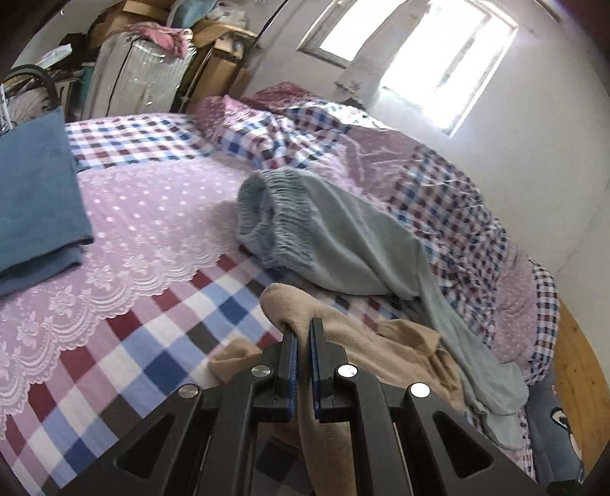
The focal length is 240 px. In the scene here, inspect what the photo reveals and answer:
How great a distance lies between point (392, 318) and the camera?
0.353 meters

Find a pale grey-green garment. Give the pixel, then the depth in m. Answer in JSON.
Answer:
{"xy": [342, 237], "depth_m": 0.331}

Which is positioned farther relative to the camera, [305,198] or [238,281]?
[305,198]

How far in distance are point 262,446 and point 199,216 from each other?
278 mm

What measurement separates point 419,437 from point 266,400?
0.166 feet

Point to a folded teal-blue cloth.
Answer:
[34, 191]

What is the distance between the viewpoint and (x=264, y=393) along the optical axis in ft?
0.237

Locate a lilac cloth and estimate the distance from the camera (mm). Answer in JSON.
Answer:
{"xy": [153, 214], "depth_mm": 242}

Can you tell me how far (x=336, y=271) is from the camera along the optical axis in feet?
1.039

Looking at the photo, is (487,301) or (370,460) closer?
(370,460)

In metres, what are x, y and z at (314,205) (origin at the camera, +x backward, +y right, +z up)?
(-0.314, 0.019, 0.082)

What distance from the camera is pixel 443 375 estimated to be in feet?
0.829

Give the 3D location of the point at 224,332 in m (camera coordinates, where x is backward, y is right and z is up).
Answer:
(-0.190, -0.066, -0.059)

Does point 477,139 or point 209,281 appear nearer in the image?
point 209,281

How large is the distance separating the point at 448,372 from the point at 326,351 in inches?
11.44

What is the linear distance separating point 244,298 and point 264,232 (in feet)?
0.280

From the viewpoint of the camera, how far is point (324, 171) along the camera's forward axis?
0.499 m

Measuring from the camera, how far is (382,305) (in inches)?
14.52

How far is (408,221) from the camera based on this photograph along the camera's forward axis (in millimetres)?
575

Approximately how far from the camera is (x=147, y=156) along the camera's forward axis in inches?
12.76
